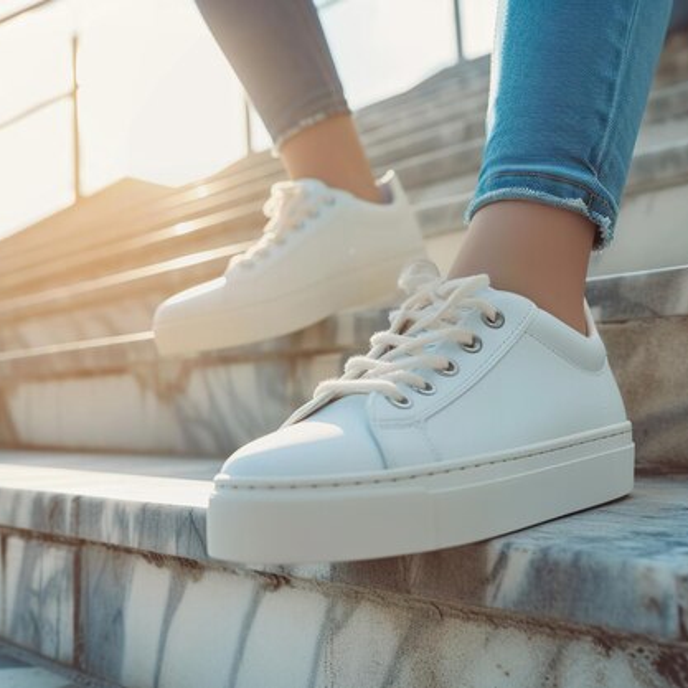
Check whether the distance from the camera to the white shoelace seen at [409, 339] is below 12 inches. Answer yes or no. no
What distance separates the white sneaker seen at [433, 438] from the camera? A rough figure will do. 27 inches
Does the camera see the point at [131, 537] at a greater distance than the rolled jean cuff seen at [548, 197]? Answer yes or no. yes
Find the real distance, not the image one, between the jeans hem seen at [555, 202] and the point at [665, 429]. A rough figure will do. 9 inches
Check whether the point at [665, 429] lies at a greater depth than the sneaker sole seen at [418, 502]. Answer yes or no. yes
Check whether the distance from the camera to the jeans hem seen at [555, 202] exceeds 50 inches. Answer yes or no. no
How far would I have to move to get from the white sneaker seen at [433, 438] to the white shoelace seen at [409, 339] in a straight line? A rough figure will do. 3 inches
